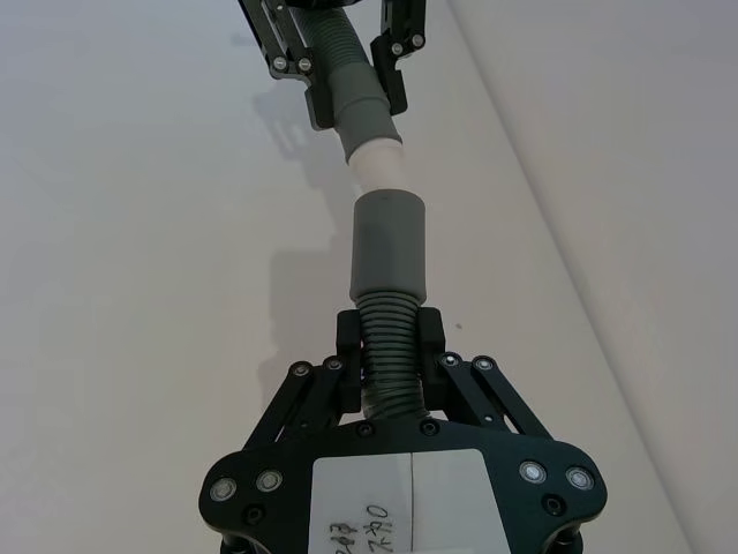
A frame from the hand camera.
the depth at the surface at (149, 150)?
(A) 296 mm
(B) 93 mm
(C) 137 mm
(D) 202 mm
A
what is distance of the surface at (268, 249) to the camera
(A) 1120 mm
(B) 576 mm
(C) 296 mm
C
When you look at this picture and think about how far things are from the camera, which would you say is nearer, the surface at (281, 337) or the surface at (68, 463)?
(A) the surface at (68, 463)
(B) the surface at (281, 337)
A
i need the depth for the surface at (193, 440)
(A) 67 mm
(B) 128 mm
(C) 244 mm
C
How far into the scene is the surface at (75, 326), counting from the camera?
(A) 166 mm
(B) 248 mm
B
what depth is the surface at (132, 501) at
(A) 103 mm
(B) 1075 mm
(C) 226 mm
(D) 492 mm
C
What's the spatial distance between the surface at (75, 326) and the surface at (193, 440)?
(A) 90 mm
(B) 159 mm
A
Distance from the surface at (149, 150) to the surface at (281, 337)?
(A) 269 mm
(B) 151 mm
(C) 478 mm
B
